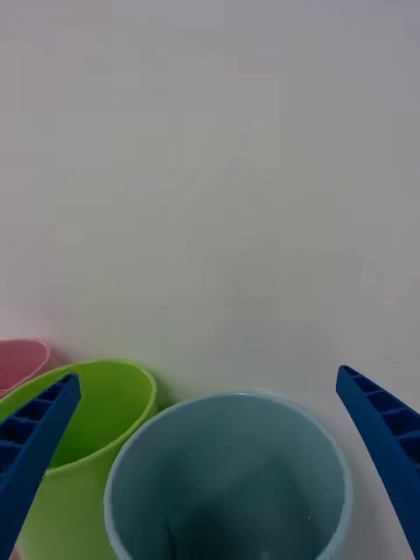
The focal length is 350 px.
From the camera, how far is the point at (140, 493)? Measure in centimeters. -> 26.9
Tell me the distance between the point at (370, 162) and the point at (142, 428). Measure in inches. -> 10.2
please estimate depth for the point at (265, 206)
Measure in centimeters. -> 25.5
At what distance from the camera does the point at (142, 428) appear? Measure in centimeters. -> 28.3
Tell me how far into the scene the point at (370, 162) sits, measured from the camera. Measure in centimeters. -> 21.1
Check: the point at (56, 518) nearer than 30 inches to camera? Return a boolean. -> true
